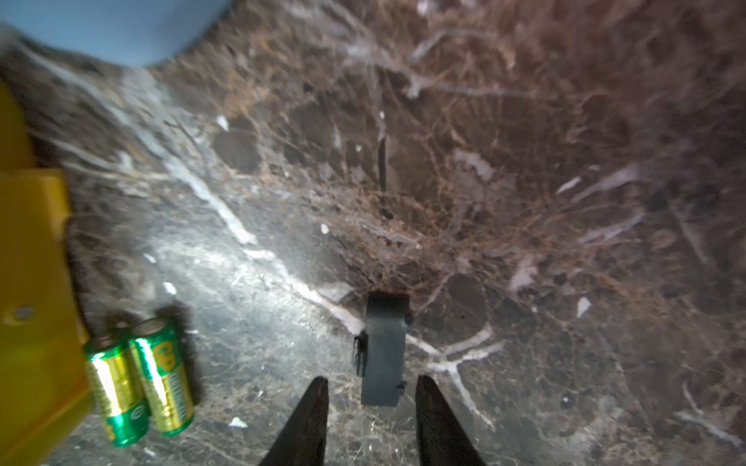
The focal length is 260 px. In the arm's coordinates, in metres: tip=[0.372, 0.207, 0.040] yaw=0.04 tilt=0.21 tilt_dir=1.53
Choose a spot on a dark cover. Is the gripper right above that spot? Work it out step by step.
Dark cover: pixel (383, 342)
Where the gripper would land: (370, 354)
Gap right in the image ≈ 0.005 m
Gap up in the image ≈ 0.006 m
Image right, in the arm's axes = (cos(yaw), sin(yaw)) = (cos(0.04), sin(0.04)) = (0.999, 0.040)
Image up, in the arm's axes = (-sin(yaw), cos(yaw)) = (-0.040, 0.999)
Move = gap right × image right + gap up × image up = 0.005 × (0.999, 0.040) + 0.006 × (-0.040, 0.999) = (0.005, 0.006) m
Goal = tip + move = (0.372, 0.207) + (0.005, 0.006) = (0.377, 0.213) m
Length of the move = √(0.005² + 0.006²) = 0.008 m
Lined up (within 0.02 m)? 0.008 < 0.02, so yes
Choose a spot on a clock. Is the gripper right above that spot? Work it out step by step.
Clock: pixel (113, 28)
Where the gripper would land: (370, 354)
Gap right in the image ≈ -0.055 m
Gap up in the image ≈ 0.099 m
Image right, in the arm's axes = (cos(yaw), sin(yaw)) = (cos(0.04), sin(0.04)) = (0.999, 0.040)
Image up, in the arm's axes = (-sin(yaw), cos(yaw)) = (-0.040, 0.999)
Move = gap right × image right + gap up × image up = -0.055 × (0.999, 0.040) + 0.099 × (-0.040, 0.999) = (-0.059, 0.097) m
Goal = tip + move = (0.372, 0.207) + (-0.059, 0.097) = (0.313, 0.304) m
Length of the move = √((-0.059)² + 0.097²) = 0.114 m
Lined up (within 0.02 m)? 0.114 ≥ 0.02, so no
